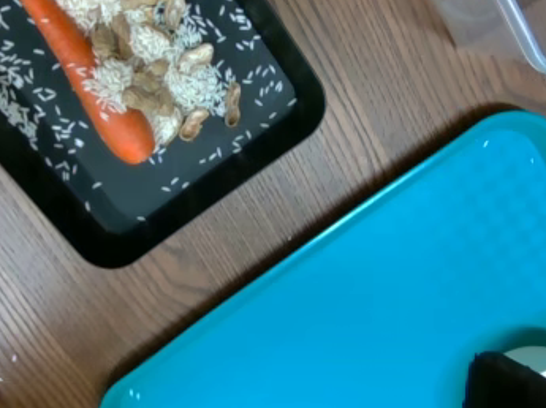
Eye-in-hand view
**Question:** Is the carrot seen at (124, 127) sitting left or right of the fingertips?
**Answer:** left

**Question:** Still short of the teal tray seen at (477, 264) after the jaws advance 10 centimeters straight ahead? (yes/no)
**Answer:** yes

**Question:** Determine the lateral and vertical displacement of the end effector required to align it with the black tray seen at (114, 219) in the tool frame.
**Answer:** left by 3.0 inches, down by 4.2 inches

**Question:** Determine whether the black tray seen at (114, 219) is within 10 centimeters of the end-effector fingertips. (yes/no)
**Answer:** no

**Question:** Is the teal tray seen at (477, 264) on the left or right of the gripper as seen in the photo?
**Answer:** right

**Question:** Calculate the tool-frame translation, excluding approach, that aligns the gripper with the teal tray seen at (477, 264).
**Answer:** right by 7.8 inches, down by 6.2 inches

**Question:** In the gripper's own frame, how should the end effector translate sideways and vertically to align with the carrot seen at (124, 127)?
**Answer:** left by 2.4 inches, down by 1.4 inches

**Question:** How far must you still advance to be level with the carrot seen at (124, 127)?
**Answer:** 9.3 inches

